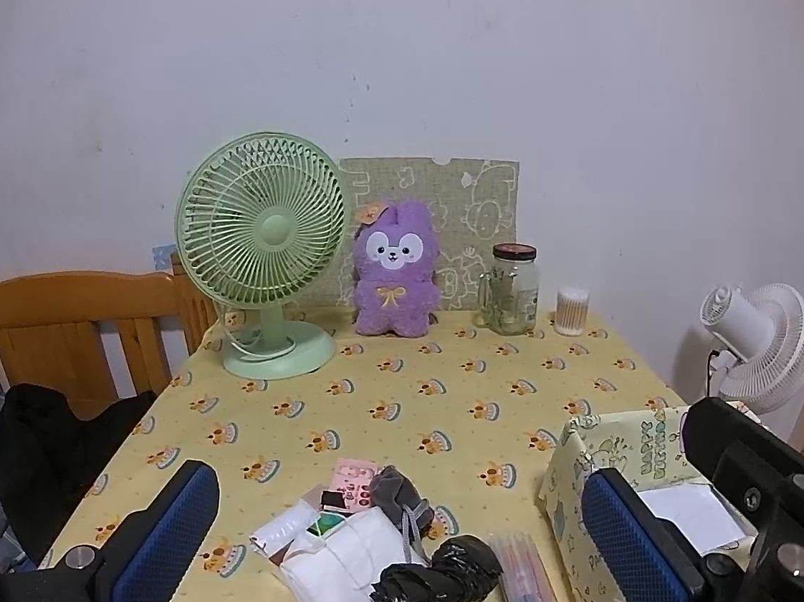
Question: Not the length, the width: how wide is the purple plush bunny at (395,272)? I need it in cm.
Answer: 13.0 centimeters or so.

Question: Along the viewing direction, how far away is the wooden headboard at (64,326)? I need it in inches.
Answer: The depth is 30.3 inches.

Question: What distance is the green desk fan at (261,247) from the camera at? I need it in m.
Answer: 0.479 meters, roughly.

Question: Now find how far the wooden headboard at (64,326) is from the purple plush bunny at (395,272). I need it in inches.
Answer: 29.1 inches or so.

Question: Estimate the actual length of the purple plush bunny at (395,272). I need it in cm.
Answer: It's 22.1 centimeters long.

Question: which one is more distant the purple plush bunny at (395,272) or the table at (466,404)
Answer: Farther: the purple plush bunny

